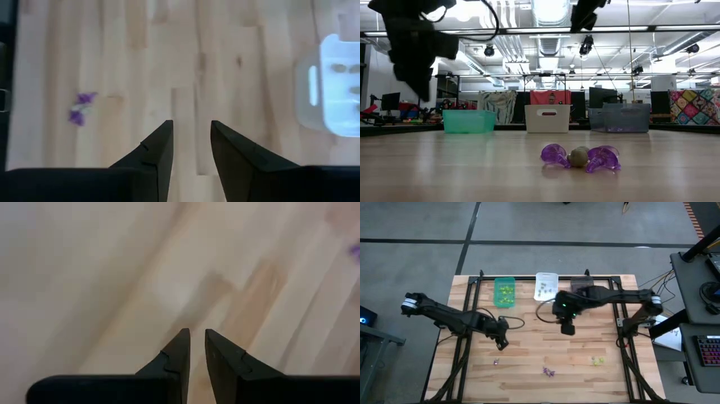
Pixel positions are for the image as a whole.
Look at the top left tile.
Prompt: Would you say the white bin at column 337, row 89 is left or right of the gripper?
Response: Right.

